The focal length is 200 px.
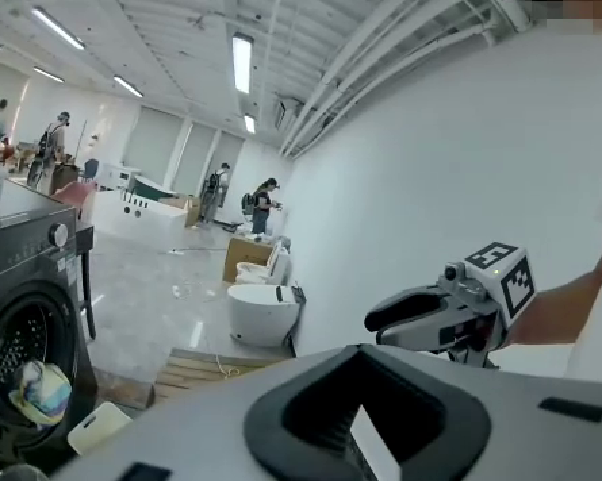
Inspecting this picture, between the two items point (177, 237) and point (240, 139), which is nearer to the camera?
point (177, 237)

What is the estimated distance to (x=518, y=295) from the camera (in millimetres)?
133

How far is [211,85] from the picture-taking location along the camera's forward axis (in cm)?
307.7

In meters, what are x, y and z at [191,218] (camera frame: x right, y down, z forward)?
(-2.422, -0.482, 4.471)

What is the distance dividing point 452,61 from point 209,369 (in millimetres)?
2486

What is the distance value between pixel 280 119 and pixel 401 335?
3921 millimetres

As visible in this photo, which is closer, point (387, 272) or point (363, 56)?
point (387, 272)

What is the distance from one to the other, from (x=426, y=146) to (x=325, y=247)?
111.3 centimetres

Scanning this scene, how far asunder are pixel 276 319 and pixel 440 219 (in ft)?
5.092

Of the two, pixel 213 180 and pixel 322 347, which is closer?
pixel 322 347

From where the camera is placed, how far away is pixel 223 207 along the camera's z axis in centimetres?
511.8

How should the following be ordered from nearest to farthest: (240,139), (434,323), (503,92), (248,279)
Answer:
(434,323) < (503,92) < (248,279) < (240,139)

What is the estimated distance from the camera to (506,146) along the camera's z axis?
434 mm

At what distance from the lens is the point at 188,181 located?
5.085 metres

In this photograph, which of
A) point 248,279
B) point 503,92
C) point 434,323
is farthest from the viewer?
point 248,279

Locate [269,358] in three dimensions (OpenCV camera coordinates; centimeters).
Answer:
(-30.4, 100.8, 165.9)

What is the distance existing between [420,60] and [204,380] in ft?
8.537

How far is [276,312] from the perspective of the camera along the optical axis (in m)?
1.757

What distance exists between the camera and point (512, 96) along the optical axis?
408 millimetres

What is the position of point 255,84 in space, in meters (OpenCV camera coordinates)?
(-0.810, -2.340, 2.752)

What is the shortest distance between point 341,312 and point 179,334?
139.9 cm

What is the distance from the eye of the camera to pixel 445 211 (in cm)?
65.5

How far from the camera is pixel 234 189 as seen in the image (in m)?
5.067
